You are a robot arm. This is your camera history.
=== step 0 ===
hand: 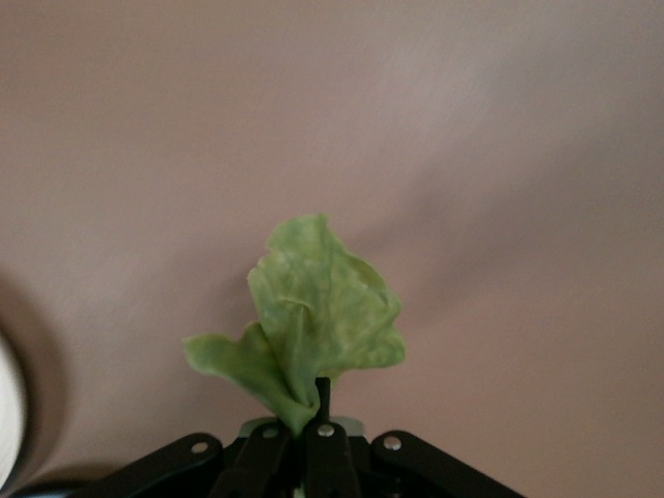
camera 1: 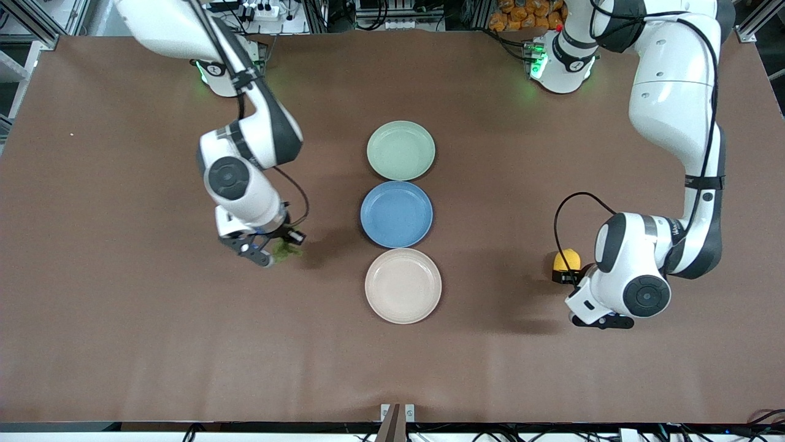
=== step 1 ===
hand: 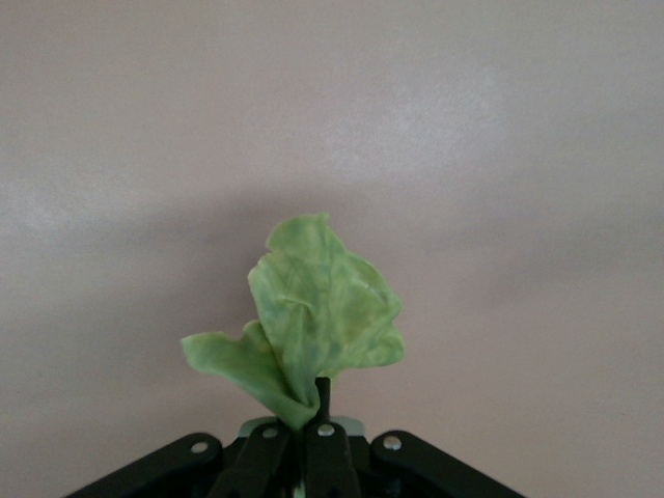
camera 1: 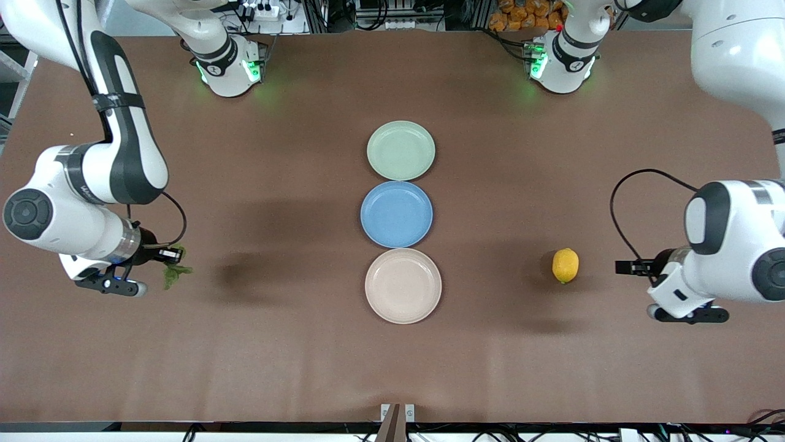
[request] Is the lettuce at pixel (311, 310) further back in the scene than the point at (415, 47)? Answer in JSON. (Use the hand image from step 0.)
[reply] {"answer": false}
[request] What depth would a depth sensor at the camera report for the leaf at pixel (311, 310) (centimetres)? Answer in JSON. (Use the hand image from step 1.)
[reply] {"answer_cm": 13.8}
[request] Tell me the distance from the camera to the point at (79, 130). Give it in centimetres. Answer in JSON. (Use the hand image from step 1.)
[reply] {"answer_cm": 31.0}
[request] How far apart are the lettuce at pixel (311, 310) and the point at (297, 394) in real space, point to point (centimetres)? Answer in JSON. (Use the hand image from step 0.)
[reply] {"answer_cm": 2.8}
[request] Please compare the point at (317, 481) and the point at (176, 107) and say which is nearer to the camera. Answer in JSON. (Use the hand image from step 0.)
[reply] {"answer": "point at (317, 481)"}
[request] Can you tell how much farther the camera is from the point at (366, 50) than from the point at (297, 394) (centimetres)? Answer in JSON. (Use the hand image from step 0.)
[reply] {"answer_cm": 12.6}
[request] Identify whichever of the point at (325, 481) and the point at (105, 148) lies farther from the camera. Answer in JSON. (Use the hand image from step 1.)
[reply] {"answer": "point at (105, 148)"}
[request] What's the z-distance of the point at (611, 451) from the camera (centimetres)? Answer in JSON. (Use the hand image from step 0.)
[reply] {"answer_cm": 30.1}
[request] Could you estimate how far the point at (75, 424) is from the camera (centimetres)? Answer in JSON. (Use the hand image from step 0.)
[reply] {"answer_cm": 29.2}
